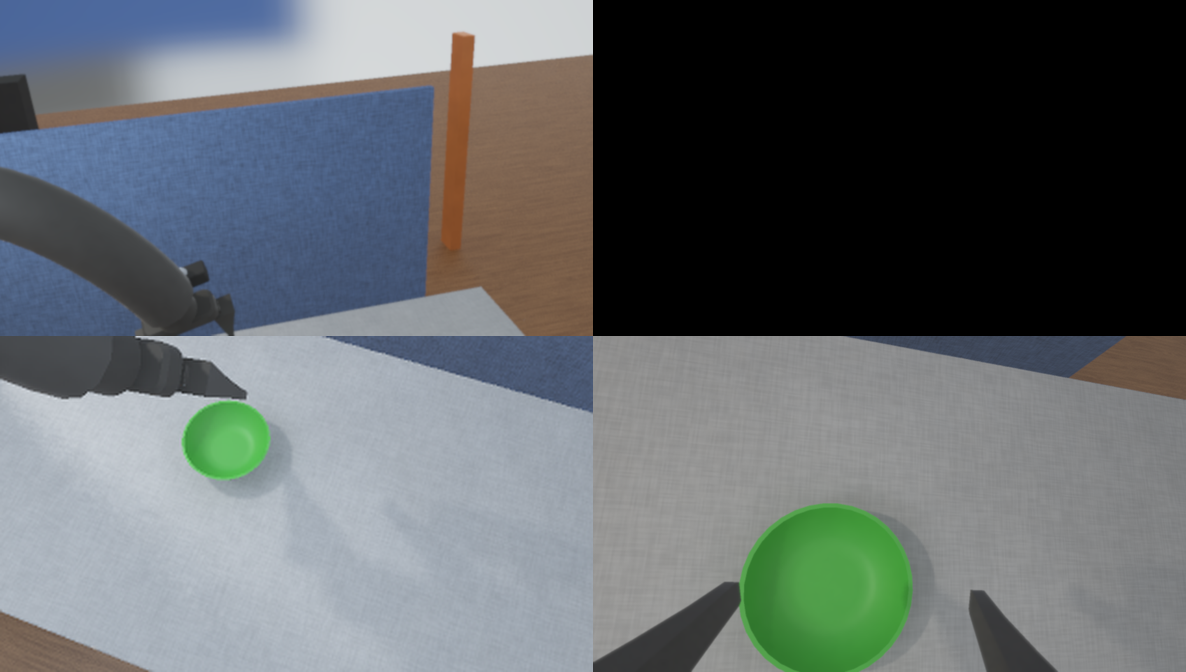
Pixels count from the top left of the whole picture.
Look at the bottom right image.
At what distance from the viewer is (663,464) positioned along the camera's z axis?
0.237 metres

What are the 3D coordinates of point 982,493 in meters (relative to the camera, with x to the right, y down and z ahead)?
(0.082, -0.009, 0.294)

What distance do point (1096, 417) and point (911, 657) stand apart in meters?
0.297

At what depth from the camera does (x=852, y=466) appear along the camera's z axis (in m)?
0.271

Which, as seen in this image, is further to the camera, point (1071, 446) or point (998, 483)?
point (1071, 446)

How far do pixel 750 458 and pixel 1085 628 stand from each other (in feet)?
1.041

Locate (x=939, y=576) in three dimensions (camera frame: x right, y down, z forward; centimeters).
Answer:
(4.1, 5.9, 27.1)

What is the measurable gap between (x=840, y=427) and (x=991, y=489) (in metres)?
0.143

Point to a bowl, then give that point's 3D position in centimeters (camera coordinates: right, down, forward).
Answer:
(825, 590), at (-4.7, 6.3, 24.4)

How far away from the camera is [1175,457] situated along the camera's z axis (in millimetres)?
359

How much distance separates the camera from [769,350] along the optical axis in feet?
0.892

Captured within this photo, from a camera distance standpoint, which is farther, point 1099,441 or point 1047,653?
point 1099,441

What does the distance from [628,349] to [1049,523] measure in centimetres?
37.0

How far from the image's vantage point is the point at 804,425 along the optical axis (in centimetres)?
26.7

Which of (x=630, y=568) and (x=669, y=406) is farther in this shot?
(x=669, y=406)

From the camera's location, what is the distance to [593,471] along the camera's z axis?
226mm

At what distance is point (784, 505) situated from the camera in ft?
0.828

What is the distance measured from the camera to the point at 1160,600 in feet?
1.047
